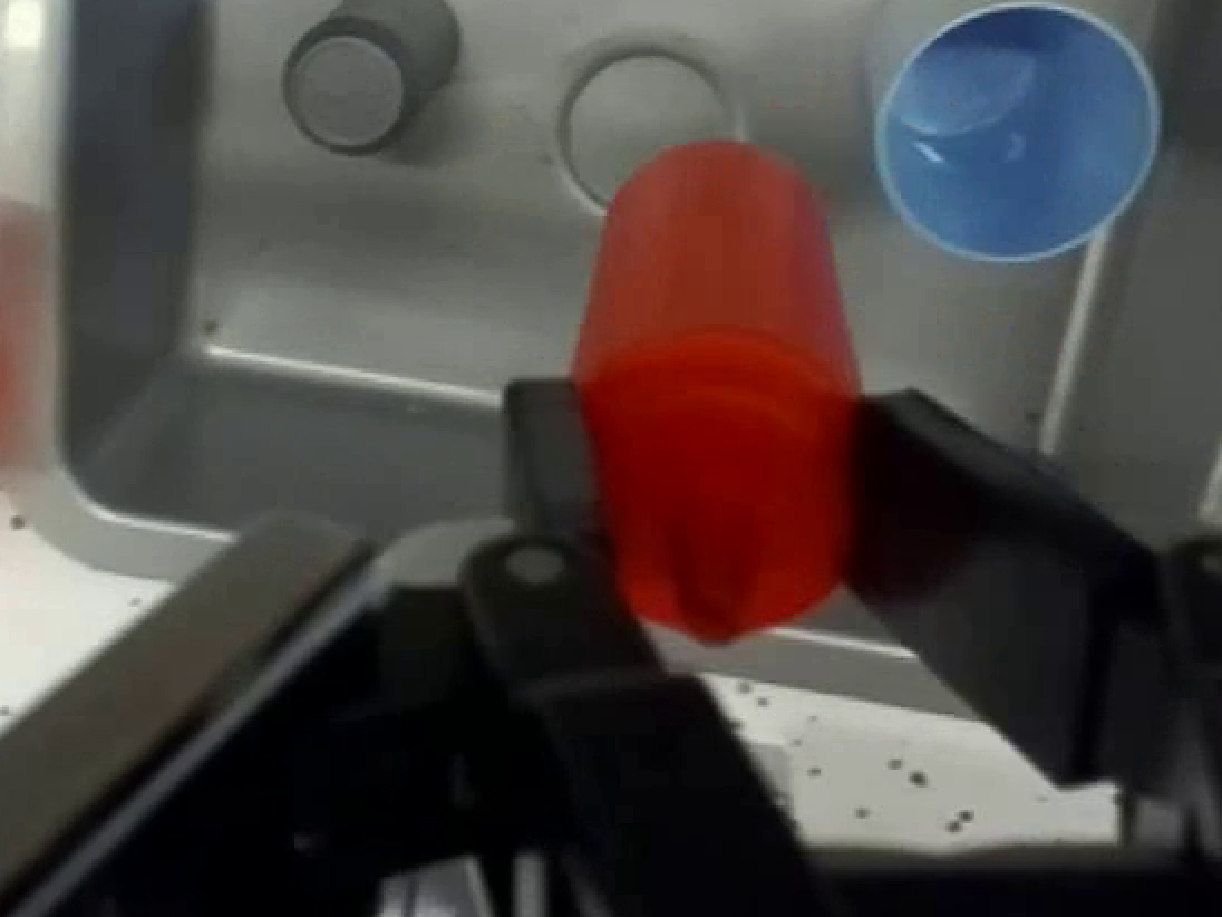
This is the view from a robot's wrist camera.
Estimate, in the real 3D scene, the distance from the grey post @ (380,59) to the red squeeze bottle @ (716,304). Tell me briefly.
Straight line: 6.4 inches.
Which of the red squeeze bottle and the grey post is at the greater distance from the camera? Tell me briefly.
Probably the grey post.
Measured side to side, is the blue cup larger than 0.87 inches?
yes
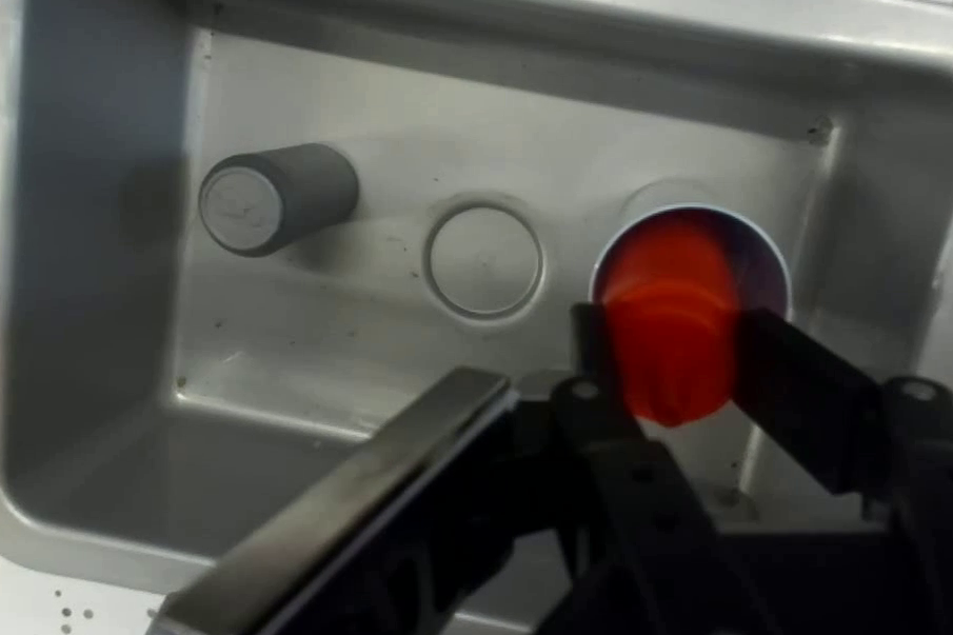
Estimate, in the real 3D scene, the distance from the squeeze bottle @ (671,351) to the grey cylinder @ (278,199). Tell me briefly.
Straight line: 4.4 inches.
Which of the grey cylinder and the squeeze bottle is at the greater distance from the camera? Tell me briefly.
Probably the grey cylinder.
